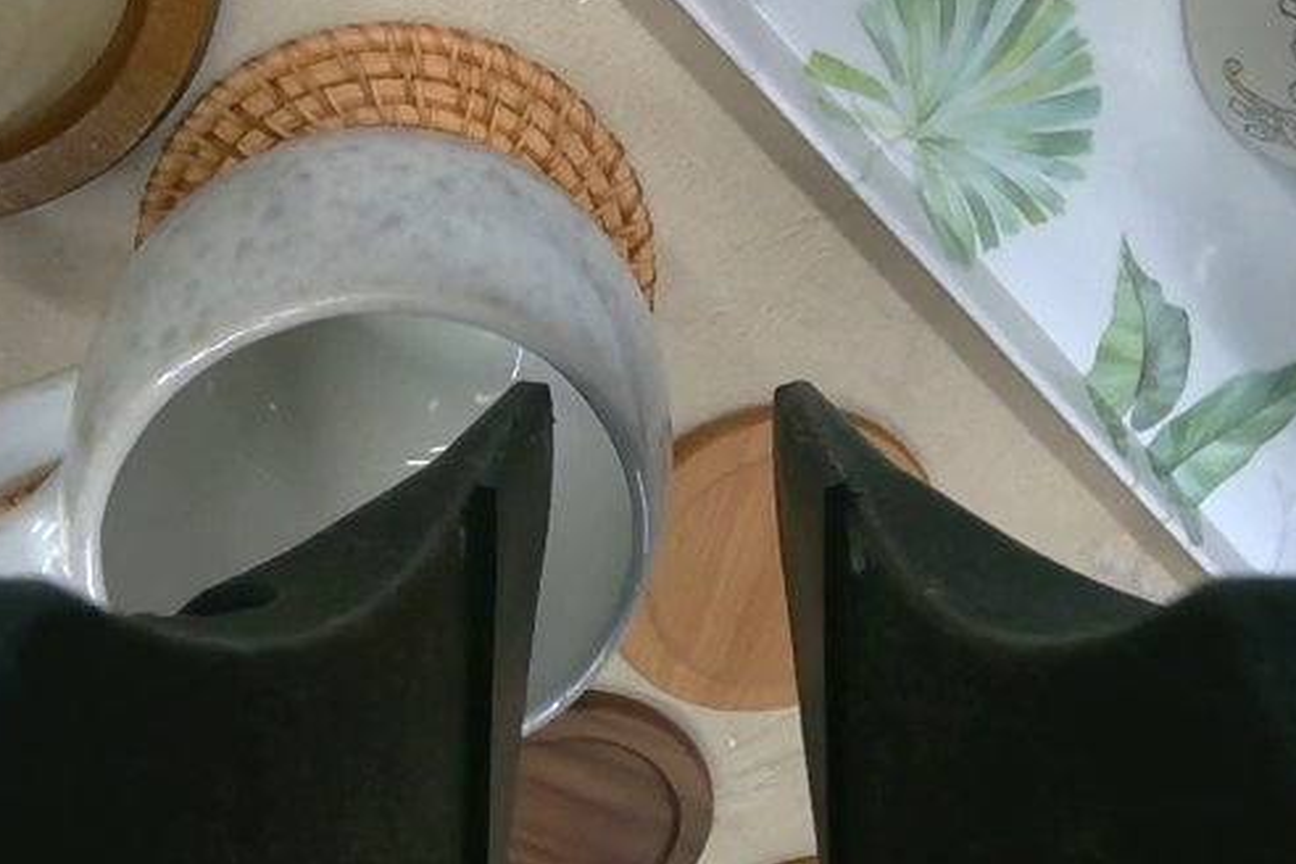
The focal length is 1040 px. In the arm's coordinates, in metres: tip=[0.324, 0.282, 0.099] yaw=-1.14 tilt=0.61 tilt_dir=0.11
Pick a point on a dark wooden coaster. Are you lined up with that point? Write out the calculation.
Dark wooden coaster: pixel (35, 162)
Spot straight below the gripper: (661, 398)
Gap right in the image ≈ -0.104 m
Gap up in the image ≈ 0.026 m
Image right, in the arm's axes = (cos(yaw), sin(yaw)) = (cos(-1.14), sin(-1.14)) = (0.418, -0.909)
Image up, in the arm's axes = (-sin(yaw), cos(yaw)) = (0.909, 0.418)
Move = gap right × image right + gap up × image up = -0.104 × (0.418, -0.909) + 0.026 × (0.909, 0.418) = (-0.020, 0.105) m
Goal = tip + move = (0.324, 0.282) + (-0.020, 0.105) = (0.304, 0.387) m
Distance to move = √((-0.020)² + 0.105²) = 0.107 m
Lined up (within 0.02 m)? 0.107 ≥ 0.02, so no
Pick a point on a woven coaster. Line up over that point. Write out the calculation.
Woven coaster: pixel (457, 82)
Spot straight below the gripper: (661, 398)
Gap right in the image ≈ -0.025 m
Gap up in the image ≈ 0.037 m
Image right, in the arm's axes = (cos(yaw), sin(yaw)) = (cos(-1.14), sin(-1.14)) = (0.418, -0.909)
Image up, in the arm's axes = (-sin(yaw), cos(yaw)) = (0.909, 0.418)
Move = gap right × image right + gap up × image up = -0.025 × (0.418, -0.909) + 0.037 × (0.909, 0.418) = (0.023, 0.038) m
Goal = tip + move = (0.324, 0.282) + (0.023, 0.038) = (0.347, 0.320) m
Distance to move = √(0.023² + 0.038²) = 0.044 m
Lined up to begin with (within 0.02 m)? 0.044 ≥ 0.02, so no
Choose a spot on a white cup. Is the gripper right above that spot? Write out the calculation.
White cup: pixel (333, 306)
Spot straight below the gripper: (661, 398)
Gap right in the image ≈ -0.043 m
Gap up in the image ≈ 0.021 m
Image right, in the arm's axes = (cos(yaw), sin(yaw)) = (cos(-1.14), sin(-1.14)) = (0.418, -0.909)
Image up, in the arm's axes = (-sin(yaw), cos(yaw)) = (0.909, 0.418)
Move = gap right × image right + gap up × image up = -0.043 × (0.418, -0.909) + 0.021 × (0.909, 0.418) = (0.001, 0.048) m
Goal = tip + move = (0.324, 0.282) + (0.001, 0.048) = (0.325, 0.330) m
Distance to move = √(0.001² + 0.048²) = 0.048 m
Lined up (within 0.02 m)? 0.048 ≥ 0.02, so no
